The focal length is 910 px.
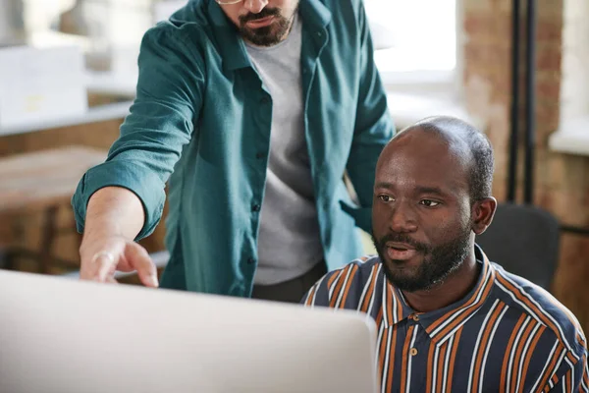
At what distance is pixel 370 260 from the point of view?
5.06ft

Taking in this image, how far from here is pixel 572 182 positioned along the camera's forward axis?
9.74ft

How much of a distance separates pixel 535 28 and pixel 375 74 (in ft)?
4.14

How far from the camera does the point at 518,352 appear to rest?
1.28 metres

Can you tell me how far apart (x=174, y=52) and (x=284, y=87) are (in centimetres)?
25

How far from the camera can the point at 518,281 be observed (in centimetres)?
138

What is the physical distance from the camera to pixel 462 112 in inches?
125

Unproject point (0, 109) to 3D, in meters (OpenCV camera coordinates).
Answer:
(-0.95, -0.28, 2.95)

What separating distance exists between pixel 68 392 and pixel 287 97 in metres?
0.90

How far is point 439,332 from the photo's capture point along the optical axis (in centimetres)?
133

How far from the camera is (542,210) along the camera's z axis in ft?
7.46

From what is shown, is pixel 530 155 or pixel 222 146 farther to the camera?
pixel 530 155

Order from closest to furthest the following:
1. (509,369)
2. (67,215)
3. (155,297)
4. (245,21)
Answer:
(155,297)
(509,369)
(245,21)
(67,215)

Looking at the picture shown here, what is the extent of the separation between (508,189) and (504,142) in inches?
6.6

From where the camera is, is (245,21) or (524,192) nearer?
(245,21)

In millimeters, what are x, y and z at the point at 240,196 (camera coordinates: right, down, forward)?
(-99, -1, 1645)

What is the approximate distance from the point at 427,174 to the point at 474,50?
6.20 feet

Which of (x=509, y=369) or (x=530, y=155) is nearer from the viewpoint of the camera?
(x=509, y=369)

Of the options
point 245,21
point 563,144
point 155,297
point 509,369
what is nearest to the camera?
point 155,297

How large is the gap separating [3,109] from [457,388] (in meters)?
2.10

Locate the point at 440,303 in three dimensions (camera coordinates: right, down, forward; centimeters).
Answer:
(22, 16, 136)

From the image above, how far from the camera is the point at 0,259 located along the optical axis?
394 cm

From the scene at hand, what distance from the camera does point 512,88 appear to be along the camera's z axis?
2863 millimetres
